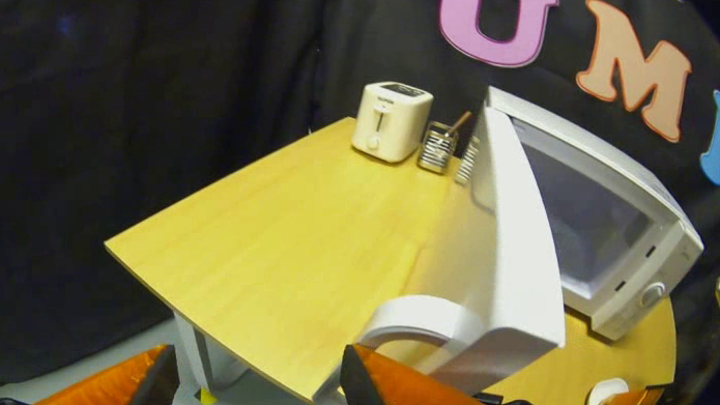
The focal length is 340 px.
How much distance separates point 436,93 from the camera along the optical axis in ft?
2.87

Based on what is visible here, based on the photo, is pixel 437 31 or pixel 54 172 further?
pixel 437 31

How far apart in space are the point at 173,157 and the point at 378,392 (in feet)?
2.16

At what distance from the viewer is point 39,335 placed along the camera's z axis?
468 millimetres

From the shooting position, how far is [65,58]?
0.944 ft

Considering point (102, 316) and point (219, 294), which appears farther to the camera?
point (102, 316)

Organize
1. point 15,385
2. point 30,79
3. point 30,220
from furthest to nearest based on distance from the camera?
point 15,385
point 30,220
point 30,79

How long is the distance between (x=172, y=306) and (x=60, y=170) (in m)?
0.34

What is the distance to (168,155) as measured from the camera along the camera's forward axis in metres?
0.58

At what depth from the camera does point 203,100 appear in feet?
1.96

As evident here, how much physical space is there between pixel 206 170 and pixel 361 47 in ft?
1.94

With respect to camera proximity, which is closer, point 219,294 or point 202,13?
point 219,294

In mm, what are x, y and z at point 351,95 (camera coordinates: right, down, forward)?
(-10, -364, 962)

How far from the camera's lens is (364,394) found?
0.356ft

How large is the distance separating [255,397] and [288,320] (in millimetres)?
804

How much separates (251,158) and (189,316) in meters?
0.72

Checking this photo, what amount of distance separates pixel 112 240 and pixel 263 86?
25.23 inches

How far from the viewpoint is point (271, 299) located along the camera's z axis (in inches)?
13.88

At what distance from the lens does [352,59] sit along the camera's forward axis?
35.38 inches

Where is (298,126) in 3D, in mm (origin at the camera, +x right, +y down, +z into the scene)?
(-185, -275, 1020)

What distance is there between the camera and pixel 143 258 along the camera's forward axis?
0.33m

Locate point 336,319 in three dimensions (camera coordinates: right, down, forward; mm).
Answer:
(-22, 150, 356)

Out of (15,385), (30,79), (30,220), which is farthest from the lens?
(15,385)
